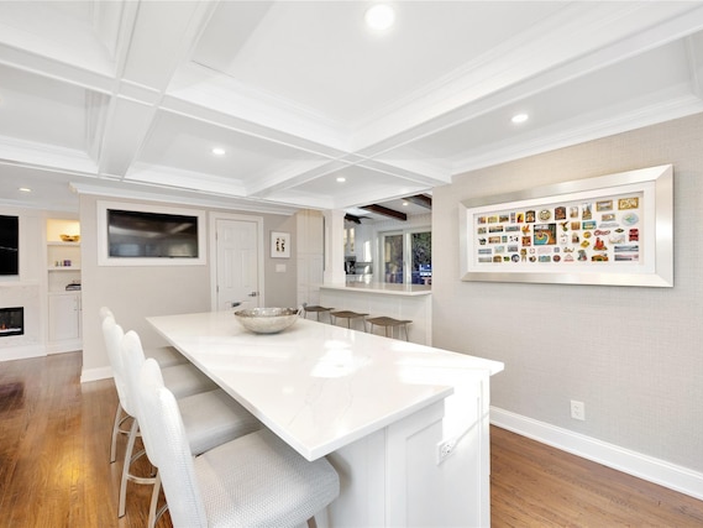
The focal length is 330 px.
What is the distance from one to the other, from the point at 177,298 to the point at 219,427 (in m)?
3.34

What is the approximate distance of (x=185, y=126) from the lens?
234cm

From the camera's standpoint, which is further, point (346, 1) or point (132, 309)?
point (132, 309)

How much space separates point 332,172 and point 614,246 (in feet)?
7.27

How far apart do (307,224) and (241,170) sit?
86.9 inches

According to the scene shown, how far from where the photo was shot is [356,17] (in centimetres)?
137

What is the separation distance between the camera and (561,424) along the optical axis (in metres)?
2.34

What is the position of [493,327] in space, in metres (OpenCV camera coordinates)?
(1.20, 0.53, 2.76)

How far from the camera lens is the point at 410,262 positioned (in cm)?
749

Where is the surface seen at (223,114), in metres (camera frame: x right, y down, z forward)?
(-0.72, -0.84, 1.90)

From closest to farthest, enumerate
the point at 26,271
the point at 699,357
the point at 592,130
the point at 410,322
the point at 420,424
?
the point at 420,424, the point at 699,357, the point at 592,130, the point at 410,322, the point at 26,271

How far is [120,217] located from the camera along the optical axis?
157 inches

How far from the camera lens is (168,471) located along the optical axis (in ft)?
2.96

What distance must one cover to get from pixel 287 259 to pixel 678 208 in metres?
4.55

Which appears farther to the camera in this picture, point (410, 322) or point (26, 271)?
point (26, 271)

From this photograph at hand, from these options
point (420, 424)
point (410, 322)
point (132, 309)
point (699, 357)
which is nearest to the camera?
point (420, 424)

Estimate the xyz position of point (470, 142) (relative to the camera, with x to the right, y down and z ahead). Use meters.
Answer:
(0.92, -0.93, 2.54)

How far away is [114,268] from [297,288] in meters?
2.40

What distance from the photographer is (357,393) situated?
44.6 inches

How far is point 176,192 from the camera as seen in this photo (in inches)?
158

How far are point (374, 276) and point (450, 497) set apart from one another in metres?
6.93

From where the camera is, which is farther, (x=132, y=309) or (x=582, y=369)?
(x=132, y=309)

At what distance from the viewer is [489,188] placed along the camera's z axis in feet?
9.14
